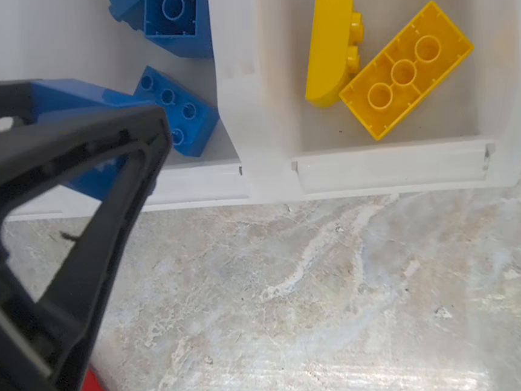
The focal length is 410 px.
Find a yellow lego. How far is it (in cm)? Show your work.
Position in the image: (430, 46)
Endpoints: (383, 49), (428, 94)
Size in pixels = sqrt((428 - 383)^2 + (94 - 49)^2) = 64 px
Real size: about 3.3 cm
Distance from the camera = focal length * real size / size in pixels = 410 * 3.3 / 64 = 21.1 cm
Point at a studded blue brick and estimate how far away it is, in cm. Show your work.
Position in the image: (191, 116)
Endpoints: (136, 89), (208, 137)
Size in pixels = sqrt((208 - 136)^2 + (137 - 89)^2) = 87 px
Real size: about 5.2 cm
Distance from the camera = focal length * real size / size in pixels = 410 * 5.2 / 87 = 24.5 cm
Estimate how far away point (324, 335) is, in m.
0.25
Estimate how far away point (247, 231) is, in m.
0.26
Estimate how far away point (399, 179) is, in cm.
20.5
